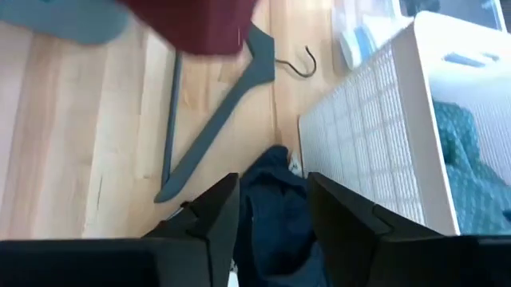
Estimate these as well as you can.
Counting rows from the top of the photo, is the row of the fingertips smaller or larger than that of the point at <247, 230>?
The row number is smaller for the fingertips.
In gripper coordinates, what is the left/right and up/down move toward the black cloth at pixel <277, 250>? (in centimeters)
To center the black cloth at pixel <277, 250> on the tool axis, the gripper moves 1.6 centimeters right and 16.2 centimeters down.
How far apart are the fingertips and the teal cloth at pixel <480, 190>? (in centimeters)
approx 26.0 centimeters
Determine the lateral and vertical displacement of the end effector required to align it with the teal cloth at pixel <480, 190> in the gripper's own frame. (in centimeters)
The sideways and vertical offset from the gripper's axis to the teal cloth at pixel <480, 190> is 21.3 centimeters right and 7.8 centimeters down.
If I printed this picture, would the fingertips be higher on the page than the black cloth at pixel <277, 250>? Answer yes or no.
Yes.
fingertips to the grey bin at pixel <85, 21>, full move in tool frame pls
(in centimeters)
It needs 18.6 centimeters left, 8.0 centimeters up and 19.8 centimeters forward.
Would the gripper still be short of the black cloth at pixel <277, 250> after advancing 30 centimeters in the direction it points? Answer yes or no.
no
